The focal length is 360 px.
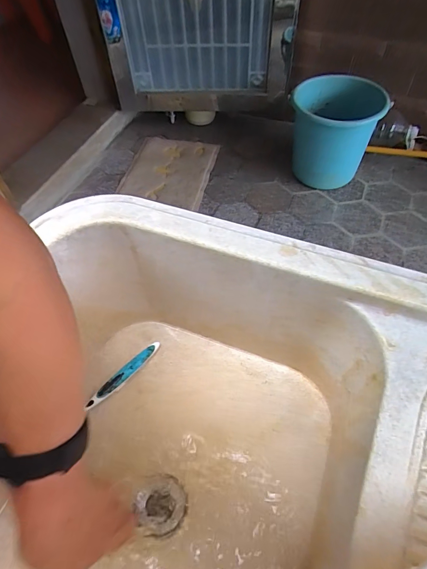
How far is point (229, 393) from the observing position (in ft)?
1.609

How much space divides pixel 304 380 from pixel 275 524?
172 millimetres

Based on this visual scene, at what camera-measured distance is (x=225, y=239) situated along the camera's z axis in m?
0.371

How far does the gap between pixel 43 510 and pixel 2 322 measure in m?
0.169

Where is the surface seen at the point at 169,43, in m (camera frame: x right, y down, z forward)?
(-0.176, -0.953, 1.427)

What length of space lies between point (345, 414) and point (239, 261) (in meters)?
0.215

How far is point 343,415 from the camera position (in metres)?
0.416

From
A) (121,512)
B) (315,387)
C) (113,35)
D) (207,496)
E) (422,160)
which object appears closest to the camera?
(121,512)

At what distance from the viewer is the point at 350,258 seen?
356 millimetres

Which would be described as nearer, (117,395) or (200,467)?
(200,467)

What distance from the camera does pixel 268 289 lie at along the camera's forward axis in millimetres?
384

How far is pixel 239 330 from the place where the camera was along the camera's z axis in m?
0.484

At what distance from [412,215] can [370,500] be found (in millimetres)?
1305

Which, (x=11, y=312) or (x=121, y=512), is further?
(x=121, y=512)

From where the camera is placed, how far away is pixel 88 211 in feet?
1.334

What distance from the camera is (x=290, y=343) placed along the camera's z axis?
1.480ft

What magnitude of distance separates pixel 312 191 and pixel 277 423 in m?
1.170

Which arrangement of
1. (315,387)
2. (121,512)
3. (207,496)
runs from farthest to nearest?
(315,387) > (207,496) > (121,512)

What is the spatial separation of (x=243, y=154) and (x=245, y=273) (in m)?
1.311

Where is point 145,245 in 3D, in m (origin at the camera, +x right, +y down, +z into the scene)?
(-0.076, -0.044, 0.409)

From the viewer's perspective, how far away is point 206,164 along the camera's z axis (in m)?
1.551

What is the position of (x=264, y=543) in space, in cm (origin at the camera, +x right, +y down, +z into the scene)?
(5.6, 28.5, 39.7)

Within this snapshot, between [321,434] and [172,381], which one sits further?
[172,381]
